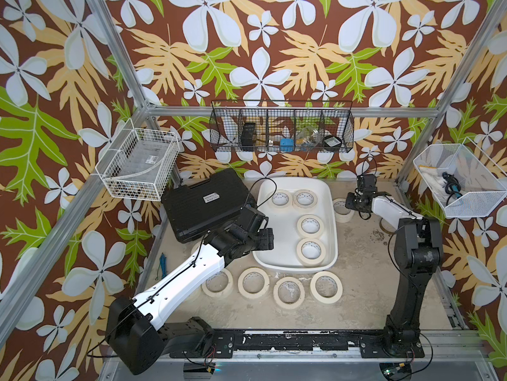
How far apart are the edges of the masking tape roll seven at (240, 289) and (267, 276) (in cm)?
11.2
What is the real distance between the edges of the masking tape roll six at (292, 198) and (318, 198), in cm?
12.2
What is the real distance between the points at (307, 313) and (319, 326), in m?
0.056
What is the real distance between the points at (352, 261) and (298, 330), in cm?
34.5
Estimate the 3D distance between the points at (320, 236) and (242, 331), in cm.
47.6
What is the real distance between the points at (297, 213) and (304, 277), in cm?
30.8
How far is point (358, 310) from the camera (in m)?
0.827
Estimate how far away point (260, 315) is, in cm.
81.8
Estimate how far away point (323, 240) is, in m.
0.981
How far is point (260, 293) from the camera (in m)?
0.825
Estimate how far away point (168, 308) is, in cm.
42.5
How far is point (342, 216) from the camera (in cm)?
104.9
